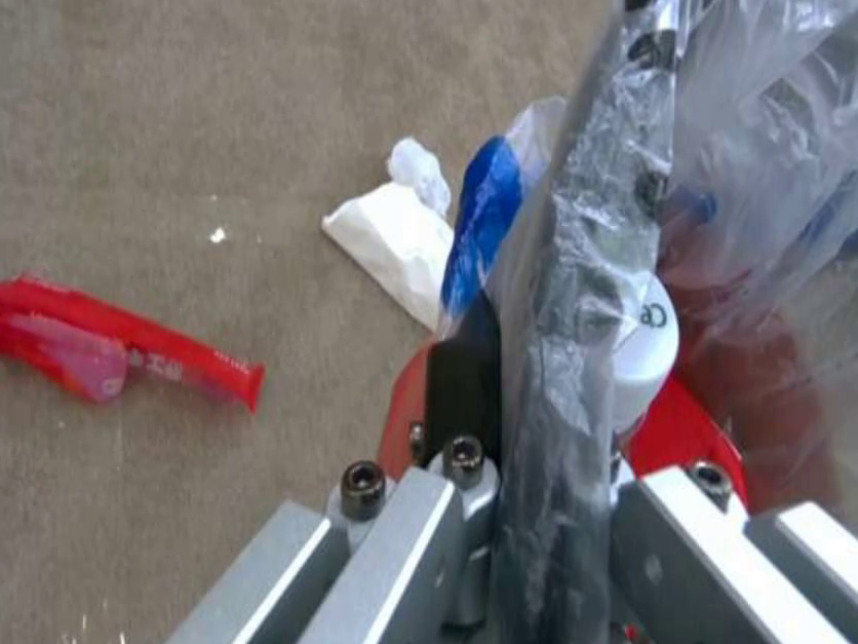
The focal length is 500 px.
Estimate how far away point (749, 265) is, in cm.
19.3
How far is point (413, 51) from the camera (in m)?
0.77
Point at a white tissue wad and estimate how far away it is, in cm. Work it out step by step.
Pixel: (386, 228)
Edges: (374, 278), (436, 214)
Size in the image = sqrt((436 - 374)^2 + (278 - 214)^2) = 89 px
Physical size: about 9.9 cm
Distance from the camera = focal length * physical size / size in the image = 500 * 9.9 / 89 = 55.6 cm
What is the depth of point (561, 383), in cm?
9.4
